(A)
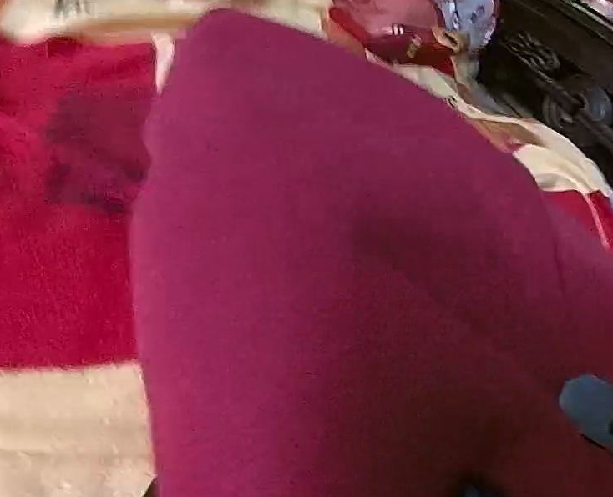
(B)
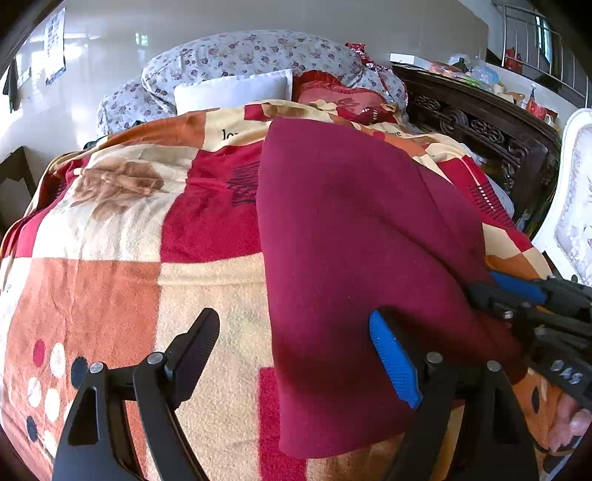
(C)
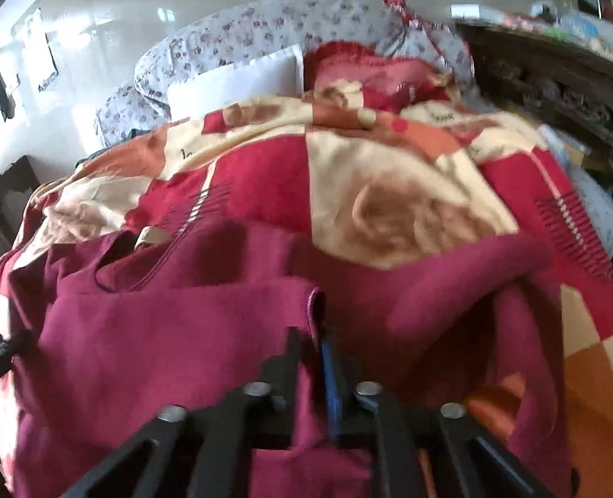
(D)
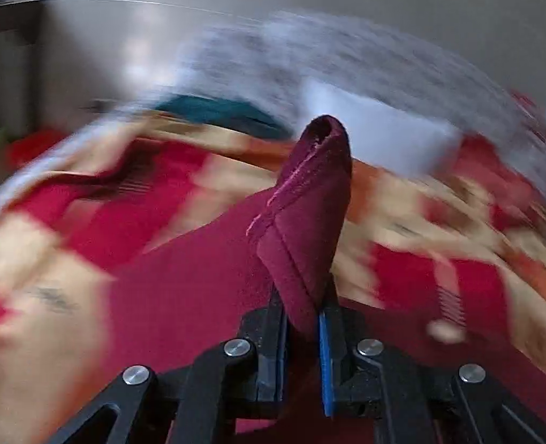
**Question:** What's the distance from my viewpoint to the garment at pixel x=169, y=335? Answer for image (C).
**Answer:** 14.4 cm.

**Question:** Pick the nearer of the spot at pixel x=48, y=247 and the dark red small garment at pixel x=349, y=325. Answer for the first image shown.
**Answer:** That would be the dark red small garment at pixel x=349, y=325.

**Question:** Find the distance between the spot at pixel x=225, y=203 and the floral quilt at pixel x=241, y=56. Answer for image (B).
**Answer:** approx 75.9 cm

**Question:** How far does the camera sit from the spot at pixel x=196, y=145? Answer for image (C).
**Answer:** About 39.6 cm from the camera.

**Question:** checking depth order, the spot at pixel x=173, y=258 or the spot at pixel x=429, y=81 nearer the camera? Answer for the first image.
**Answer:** The spot at pixel x=173, y=258.

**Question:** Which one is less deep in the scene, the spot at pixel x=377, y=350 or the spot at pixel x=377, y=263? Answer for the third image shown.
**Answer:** The spot at pixel x=377, y=350 sits closer.

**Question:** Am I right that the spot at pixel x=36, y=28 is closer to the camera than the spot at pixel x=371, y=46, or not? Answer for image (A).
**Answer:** yes

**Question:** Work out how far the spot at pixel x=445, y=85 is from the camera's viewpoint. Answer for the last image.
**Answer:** It's 78.7 cm away.

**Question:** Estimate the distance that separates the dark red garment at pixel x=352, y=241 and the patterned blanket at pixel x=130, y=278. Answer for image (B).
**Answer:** Around 19.1 cm, point to point.

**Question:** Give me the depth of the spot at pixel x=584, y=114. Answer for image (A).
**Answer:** It's roughly 95.8 cm from the lens.

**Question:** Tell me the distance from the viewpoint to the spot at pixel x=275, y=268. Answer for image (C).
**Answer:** 18.5 cm or so.

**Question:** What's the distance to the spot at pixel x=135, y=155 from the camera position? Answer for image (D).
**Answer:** Looks like 46.2 cm.

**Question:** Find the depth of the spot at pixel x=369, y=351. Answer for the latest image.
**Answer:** Looks like 7.6 cm.

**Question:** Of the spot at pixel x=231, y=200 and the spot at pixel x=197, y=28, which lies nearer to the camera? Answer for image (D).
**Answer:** The spot at pixel x=231, y=200 is closer to the camera.

